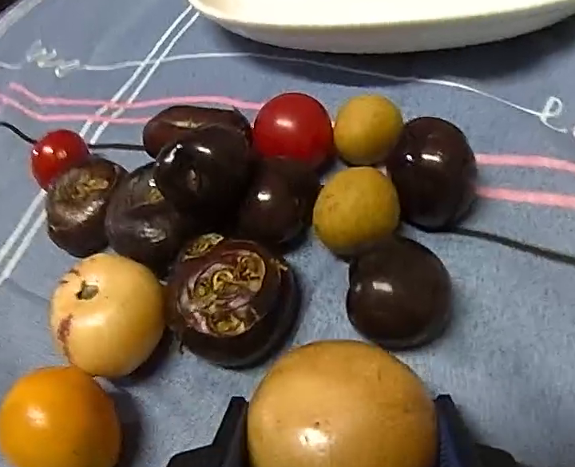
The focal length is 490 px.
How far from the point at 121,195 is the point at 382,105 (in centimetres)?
10.2

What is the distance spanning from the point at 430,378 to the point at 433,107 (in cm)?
11.5

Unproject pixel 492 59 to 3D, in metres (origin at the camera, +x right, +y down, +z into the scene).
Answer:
(0.091, -0.082, 0.201)

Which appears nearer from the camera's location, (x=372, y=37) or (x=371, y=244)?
(x=371, y=244)

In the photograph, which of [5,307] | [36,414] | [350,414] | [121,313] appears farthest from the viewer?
[5,307]

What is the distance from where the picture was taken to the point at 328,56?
9.21 inches

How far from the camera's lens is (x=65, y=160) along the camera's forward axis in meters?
0.211

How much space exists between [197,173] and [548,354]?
115 millimetres

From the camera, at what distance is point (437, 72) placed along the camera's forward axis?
0.670 ft

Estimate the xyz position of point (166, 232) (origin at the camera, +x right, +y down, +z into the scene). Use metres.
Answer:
(-0.040, -0.001, 0.160)

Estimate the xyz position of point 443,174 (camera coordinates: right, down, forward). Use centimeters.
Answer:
(4.6, -1.8, 14.1)

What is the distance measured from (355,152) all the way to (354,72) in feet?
0.216

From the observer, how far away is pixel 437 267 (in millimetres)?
126

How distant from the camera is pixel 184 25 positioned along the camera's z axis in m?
0.297

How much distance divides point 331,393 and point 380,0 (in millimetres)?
225

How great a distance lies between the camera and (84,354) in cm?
13.6

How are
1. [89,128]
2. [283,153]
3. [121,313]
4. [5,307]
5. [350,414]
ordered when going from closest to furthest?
1. [350,414]
2. [121,313]
3. [283,153]
4. [5,307]
5. [89,128]

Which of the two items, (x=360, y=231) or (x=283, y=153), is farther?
(x=283, y=153)

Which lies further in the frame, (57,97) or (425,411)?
(57,97)

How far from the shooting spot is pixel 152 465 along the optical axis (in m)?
0.130

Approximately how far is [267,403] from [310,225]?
7.5cm

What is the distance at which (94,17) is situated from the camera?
1.195ft

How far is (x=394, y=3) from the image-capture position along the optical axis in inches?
9.61
